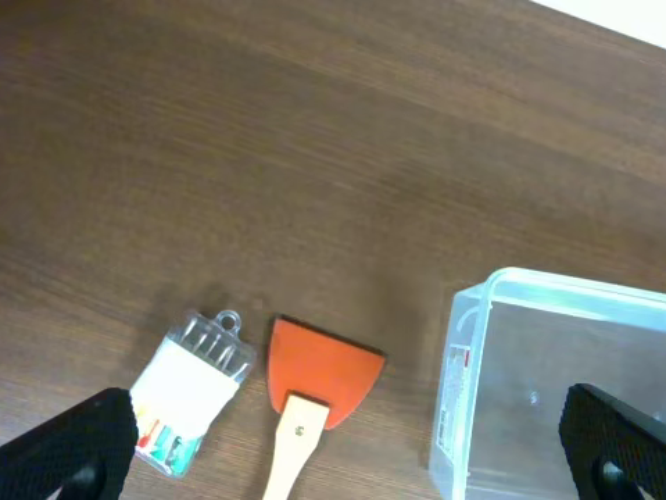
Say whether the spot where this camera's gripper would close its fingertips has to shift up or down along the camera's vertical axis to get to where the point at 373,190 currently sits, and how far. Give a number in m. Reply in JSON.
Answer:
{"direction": "up", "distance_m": 0.087}

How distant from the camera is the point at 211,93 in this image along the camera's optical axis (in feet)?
1.34

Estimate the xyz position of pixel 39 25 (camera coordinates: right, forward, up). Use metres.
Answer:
(-0.260, 0.408, 0.199)

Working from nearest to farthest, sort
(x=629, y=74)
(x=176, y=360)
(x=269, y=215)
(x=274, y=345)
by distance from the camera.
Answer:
1. (x=176, y=360)
2. (x=274, y=345)
3. (x=269, y=215)
4. (x=629, y=74)

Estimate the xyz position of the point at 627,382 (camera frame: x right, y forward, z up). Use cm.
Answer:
(27.0, 39.7, -12.1)

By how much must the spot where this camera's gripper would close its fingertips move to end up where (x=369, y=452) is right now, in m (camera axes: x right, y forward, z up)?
(0.028, 0.277, -0.134)

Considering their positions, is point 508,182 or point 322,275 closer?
point 322,275

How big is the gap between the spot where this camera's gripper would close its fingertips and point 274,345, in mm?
284

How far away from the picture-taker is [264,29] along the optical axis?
42.3 cm

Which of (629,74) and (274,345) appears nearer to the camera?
(274,345)

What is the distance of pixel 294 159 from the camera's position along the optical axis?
1.330ft

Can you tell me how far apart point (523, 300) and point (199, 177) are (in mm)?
308

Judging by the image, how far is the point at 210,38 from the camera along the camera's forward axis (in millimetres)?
418

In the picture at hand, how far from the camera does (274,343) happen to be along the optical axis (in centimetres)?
37.2

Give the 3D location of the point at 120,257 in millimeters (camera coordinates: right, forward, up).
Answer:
(-177, 381, -6)

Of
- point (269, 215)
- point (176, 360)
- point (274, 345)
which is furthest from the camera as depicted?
point (269, 215)

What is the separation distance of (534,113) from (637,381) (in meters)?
0.27

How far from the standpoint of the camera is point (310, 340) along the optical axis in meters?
0.38

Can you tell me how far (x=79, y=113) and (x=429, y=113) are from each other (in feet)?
1.02

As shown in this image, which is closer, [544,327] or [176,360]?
[176,360]

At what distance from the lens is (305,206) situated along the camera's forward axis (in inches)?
15.73

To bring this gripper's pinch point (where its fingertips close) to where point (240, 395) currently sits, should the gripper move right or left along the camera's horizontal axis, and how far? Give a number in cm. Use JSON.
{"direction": "left", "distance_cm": 7.8}

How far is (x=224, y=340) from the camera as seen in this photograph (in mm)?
353

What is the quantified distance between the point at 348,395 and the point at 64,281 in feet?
0.82

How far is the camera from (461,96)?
0.43 m

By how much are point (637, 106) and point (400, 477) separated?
16.75 inches

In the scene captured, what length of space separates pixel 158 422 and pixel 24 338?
0.439 feet
